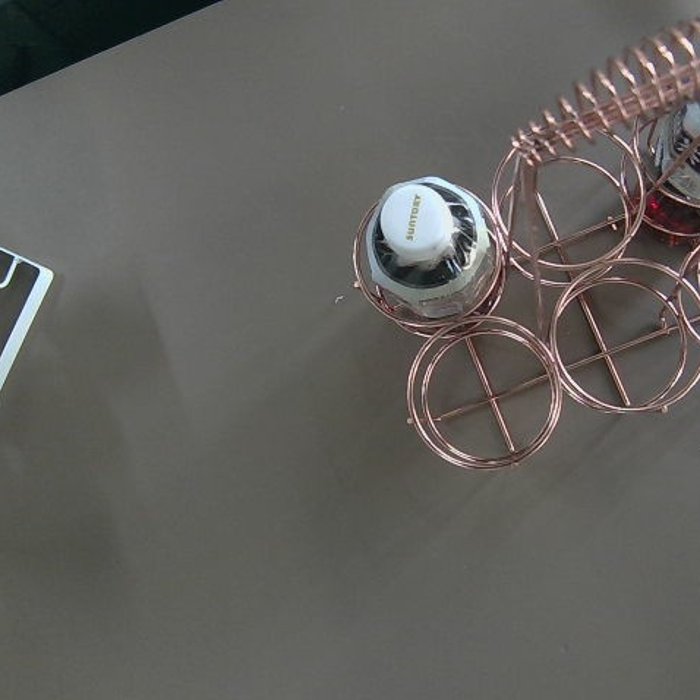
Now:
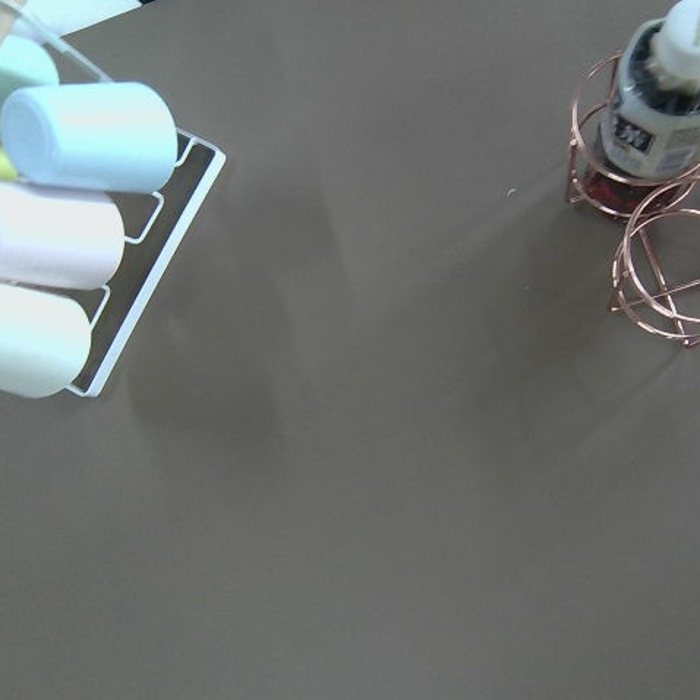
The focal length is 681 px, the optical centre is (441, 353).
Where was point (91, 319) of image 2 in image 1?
out of view
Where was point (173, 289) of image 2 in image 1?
[7, 415]
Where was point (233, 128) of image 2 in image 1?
[59, 242]
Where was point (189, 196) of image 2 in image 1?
[15, 320]
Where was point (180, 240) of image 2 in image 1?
[11, 364]
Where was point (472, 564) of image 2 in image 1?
[316, 683]
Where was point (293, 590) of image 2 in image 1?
out of view
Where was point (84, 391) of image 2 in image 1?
out of view
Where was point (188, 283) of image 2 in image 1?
[21, 408]
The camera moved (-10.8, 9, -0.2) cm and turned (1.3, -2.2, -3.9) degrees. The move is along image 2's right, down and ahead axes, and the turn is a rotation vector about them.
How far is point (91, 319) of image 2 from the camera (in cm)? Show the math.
Match in image 1: out of view, so can't triangulate
Depth by eye ≈ 55.2 cm
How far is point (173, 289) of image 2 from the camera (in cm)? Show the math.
Match in image 1: (7, 415)
Lens distortion: small
With the camera's turn undone = (7, 415) rotated by (-1.3, 2.2, 3.9) degrees = (39, 401)
Shift in x = 39 - 173 = -134 px
Pixels from centre = 39 - 441 = -402 px
Depth = (focal length * move right - pixels from centre * move ahead) / shift = (681 * (-10.8) - (-402) * (-0.2)) / (-134) = (-7354.8 - 80.4) / (-134) = -7435.2 / (-134) = 55.5 cm
